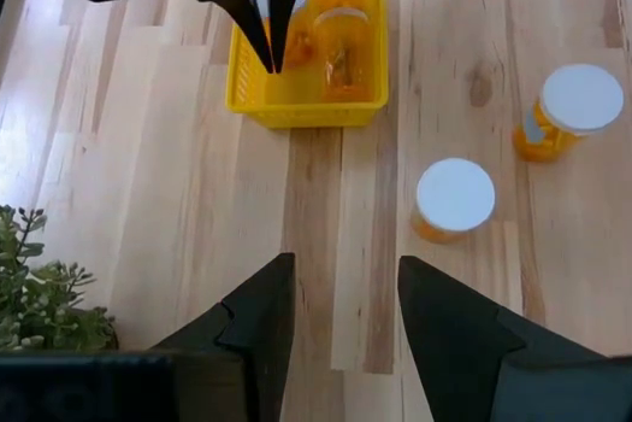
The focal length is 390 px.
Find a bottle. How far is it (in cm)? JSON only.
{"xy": [577, 107], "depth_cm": 23.5}
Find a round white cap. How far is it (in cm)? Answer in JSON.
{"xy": [454, 191], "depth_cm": 23.3}
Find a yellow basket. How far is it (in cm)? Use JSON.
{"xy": [288, 113], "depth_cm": 28.0}
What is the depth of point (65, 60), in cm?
37.6
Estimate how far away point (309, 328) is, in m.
0.28
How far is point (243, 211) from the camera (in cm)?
31.5
